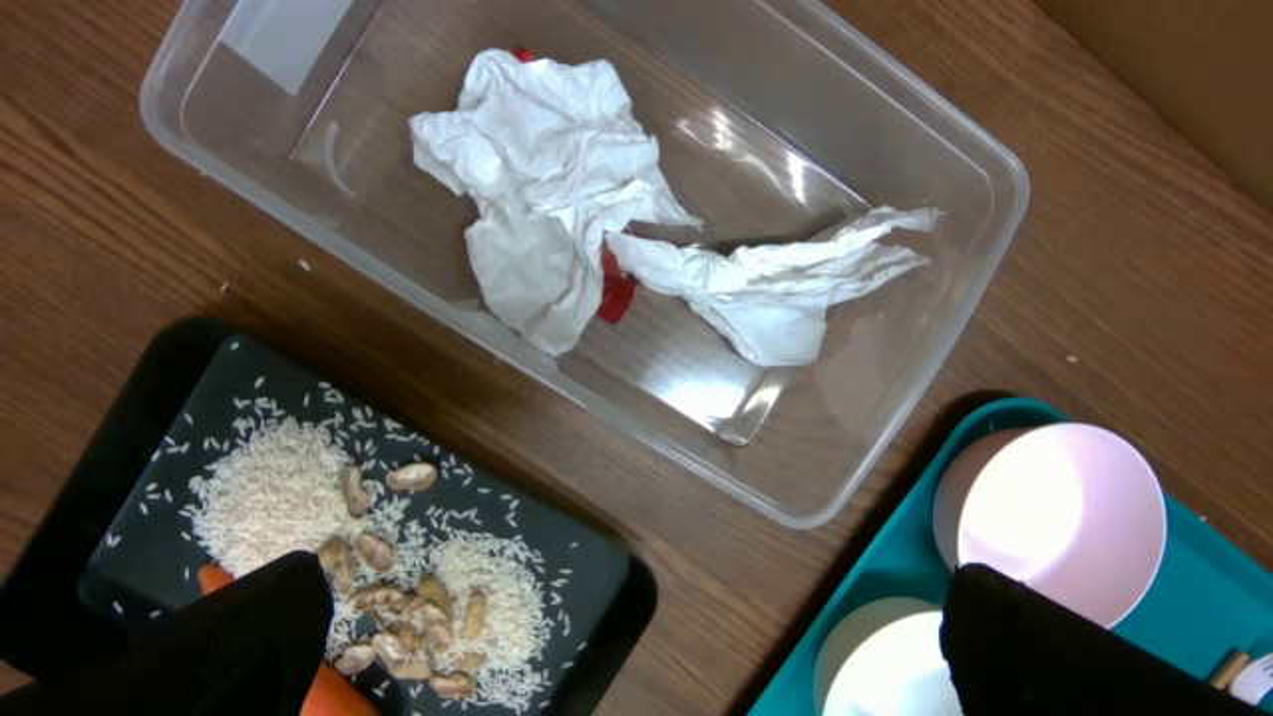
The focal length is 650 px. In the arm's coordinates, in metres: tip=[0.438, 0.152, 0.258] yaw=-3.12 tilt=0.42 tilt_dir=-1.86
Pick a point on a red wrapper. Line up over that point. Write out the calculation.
Red wrapper: pixel (619, 295)
Where the gripper would land: (572, 395)
Gap right in the image ≈ 0.022 m
Gap up in the image ≈ 0.054 m
Image right, in the arm's axes = (cos(yaw), sin(yaw)) = (cos(-3.12), sin(-3.12)) = (-1.000, -0.022)
Image up, in the arm's axes = (-sin(yaw), cos(yaw)) = (0.022, -1.000)
Move = gap right * image right + gap up * image up = 0.022 * (-1.000, -0.022) + 0.054 * (0.022, -1.000) = (-0.021, -0.054) m
Target = tip + move = (0.438, 0.152) + (-0.021, -0.054) = (0.417, 0.098) m
Distance to move = sqrt((-0.021)^2 + (-0.054)^2) = 0.058 m
Lined up before the move (within 0.02 m)? 0.058 >= 0.02, so no
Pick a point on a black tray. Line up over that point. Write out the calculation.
Black tray: pixel (130, 448)
Where the gripper would land: (572, 395)
Gap right in the image ≈ -0.216 m
Gap up in the image ≈ -0.022 m
Image right, in the arm's axes = (cos(yaw), sin(yaw)) = (cos(-3.12), sin(-3.12)) = (-1.000, -0.022)
Image up, in the arm's axes = (-sin(yaw), cos(yaw)) = (0.022, -1.000)
Move = gap right * image right + gap up * image up = -0.216 * (-1.000, -0.022) + (-0.022) * (0.022, -1.000) = (0.216, 0.027) m
Target = tip + move = (0.438, 0.152) + (0.216, 0.027) = (0.654, 0.179) m
Distance to move = sqrt(0.216^2 + 0.027^2) = 0.218 m
Lined up before the move (within 0.02 m)? 0.218 >= 0.02, so no
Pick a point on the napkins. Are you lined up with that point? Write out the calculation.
Napkins: pixel (547, 189)
Where the gripper would land: (572, 395)
Gap right in the image ≈ -0.013 m
Gap up in the image ≈ 0.103 m
Image right, in the arm's axes = (cos(yaw), sin(yaw)) = (cos(-3.12), sin(-3.12)) = (-1.000, -0.022)
Image up, in the arm's axes = (-sin(yaw), cos(yaw)) = (0.022, -1.000)
Move = gap right * image right + gap up * image up = -0.013 * (-1.000, -0.022) + 0.103 * (0.022, -1.000) = (0.015, -0.103) m
Target = tip + move = (0.438, 0.152) + (0.015, -0.103) = (0.453, 0.049) m
Distance to move = sqrt(0.015^2 + (-0.103)^2) = 0.104 m
Lined up (within 0.02 m)? 0.104 >= 0.02, so no
